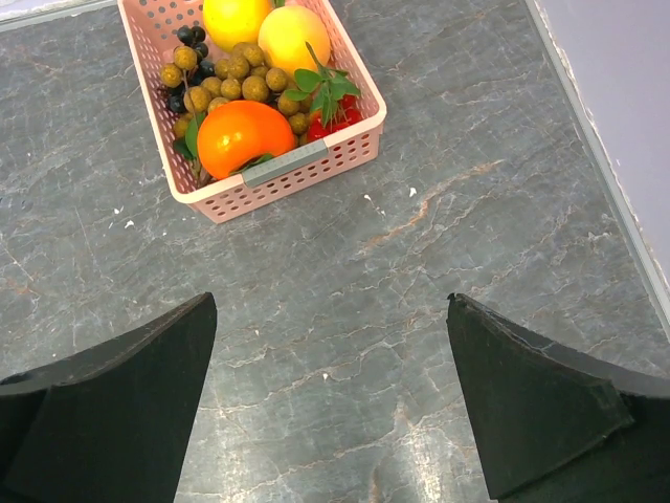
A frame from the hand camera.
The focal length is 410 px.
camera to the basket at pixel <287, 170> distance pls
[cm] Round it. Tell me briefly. The camera is separated from the basket at pixel <287, 170> by 37 cm.
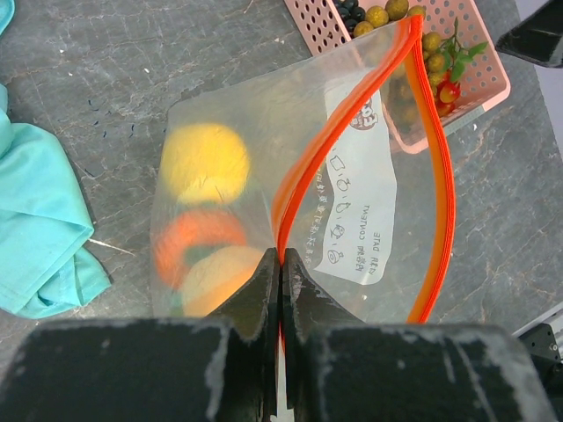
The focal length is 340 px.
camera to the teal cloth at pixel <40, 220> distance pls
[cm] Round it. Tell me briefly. The camera is separated from the teal cloth at pixel <40, 220> by 31 cm.
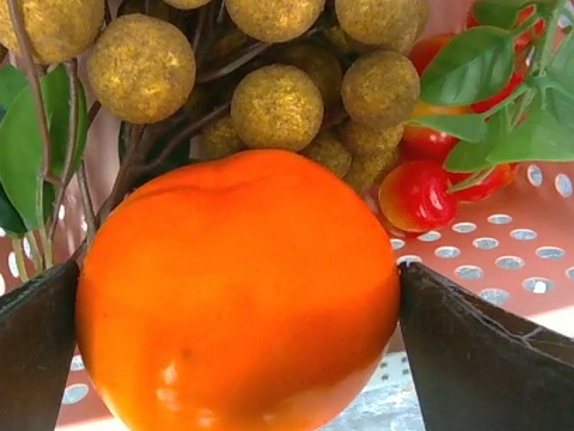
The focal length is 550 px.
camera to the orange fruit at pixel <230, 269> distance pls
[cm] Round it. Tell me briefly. The camera is separated from the orange fruit at pixel <230, 269> by 11 cm.
